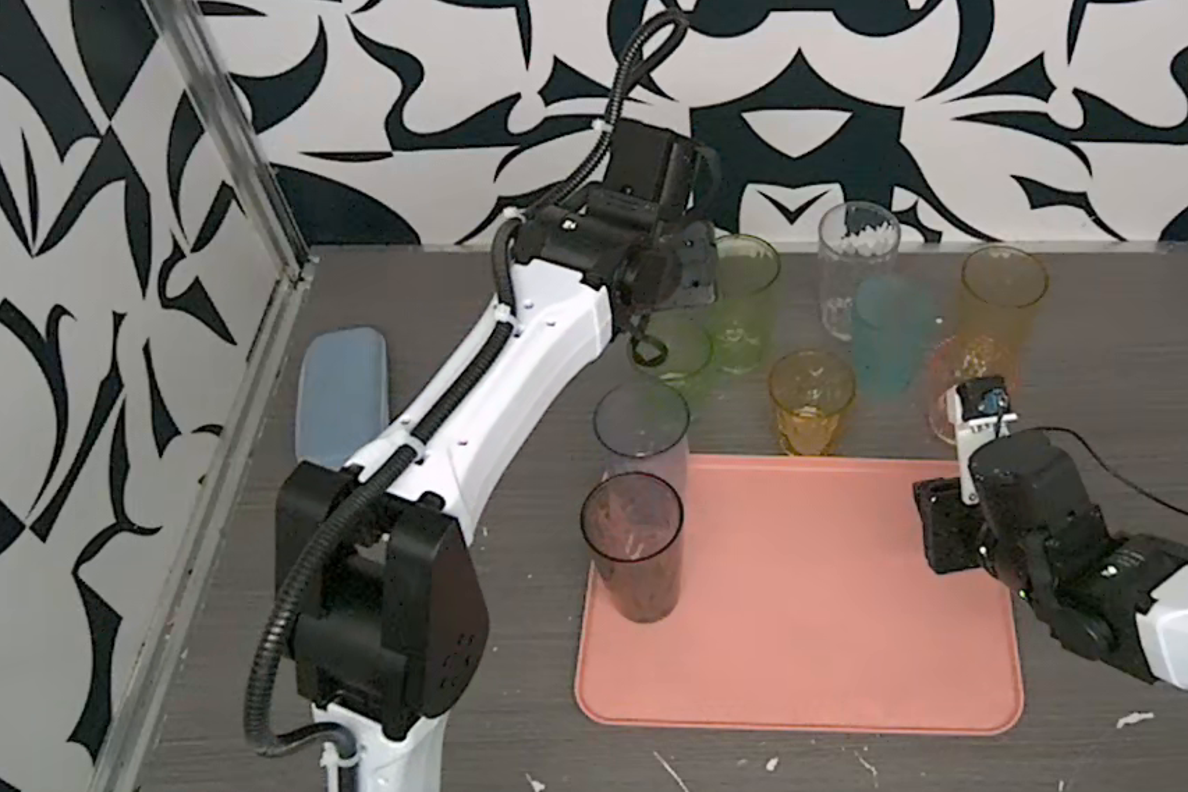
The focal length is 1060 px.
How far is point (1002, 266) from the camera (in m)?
1.05
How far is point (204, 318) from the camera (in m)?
1.11
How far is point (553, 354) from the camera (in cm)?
59.8
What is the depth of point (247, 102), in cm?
112.5
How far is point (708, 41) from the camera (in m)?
1.09
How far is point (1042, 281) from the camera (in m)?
1.03
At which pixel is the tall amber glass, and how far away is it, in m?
(1004, 284), 1.028 m
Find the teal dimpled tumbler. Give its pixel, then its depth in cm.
(893, 313), 105.9 cm
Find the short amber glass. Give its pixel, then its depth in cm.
(812, 394), 107.6 cm
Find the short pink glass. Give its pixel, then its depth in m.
(964, 359), 1.064 m
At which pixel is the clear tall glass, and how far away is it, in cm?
(854, 248), 115.0 cm
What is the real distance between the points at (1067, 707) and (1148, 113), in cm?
64.5
